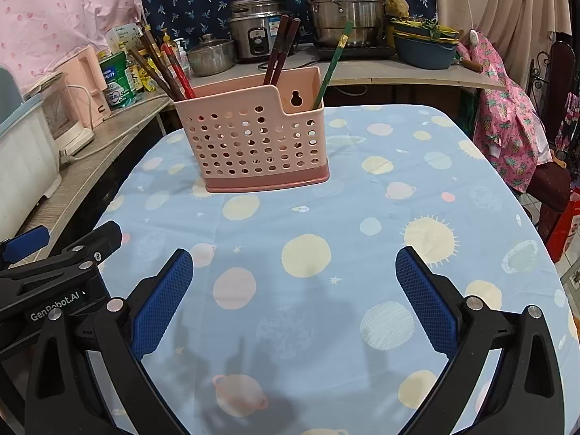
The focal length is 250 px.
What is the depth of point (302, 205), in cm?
31.5
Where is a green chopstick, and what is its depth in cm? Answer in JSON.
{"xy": [350, 25], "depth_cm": 27.1}
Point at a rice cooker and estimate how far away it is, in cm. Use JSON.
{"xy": [253, 22], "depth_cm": 76.4}
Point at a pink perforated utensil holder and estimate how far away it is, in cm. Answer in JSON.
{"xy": [255, 136], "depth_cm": 30.2}
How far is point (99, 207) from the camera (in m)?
0.488
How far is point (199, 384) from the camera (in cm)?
15.6
